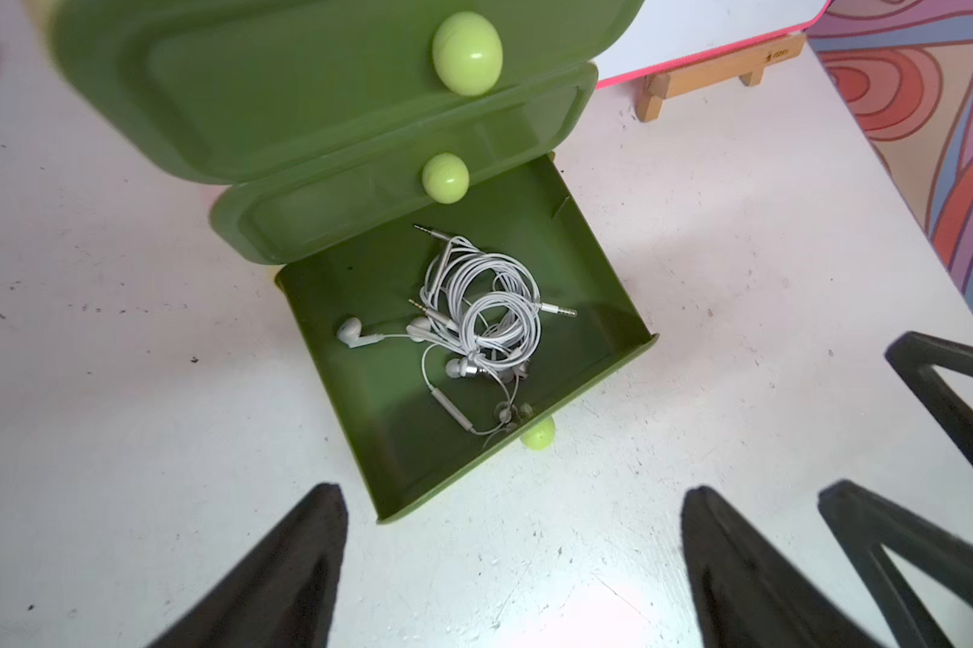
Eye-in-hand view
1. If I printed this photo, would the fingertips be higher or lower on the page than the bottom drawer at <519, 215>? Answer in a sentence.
In the photo, the fingertips appear lower than the bottom drawer at <519, 215>.
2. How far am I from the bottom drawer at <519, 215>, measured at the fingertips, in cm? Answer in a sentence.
The bottom drawer at <519, 215> is located 26.3 cm from the end effector's fingertips.
